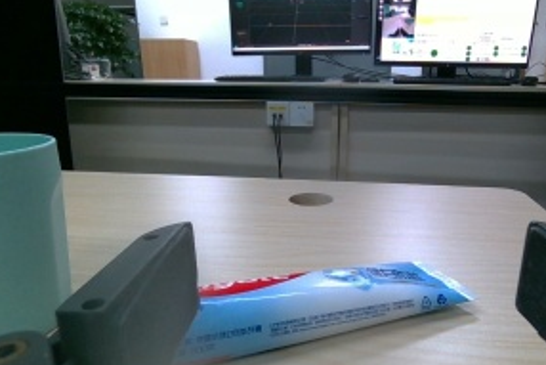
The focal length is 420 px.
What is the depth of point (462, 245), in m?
0.34
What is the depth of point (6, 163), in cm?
18.2
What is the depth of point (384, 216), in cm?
41.1
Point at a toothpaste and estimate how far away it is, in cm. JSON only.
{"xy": [264, 314], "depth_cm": 20.1}
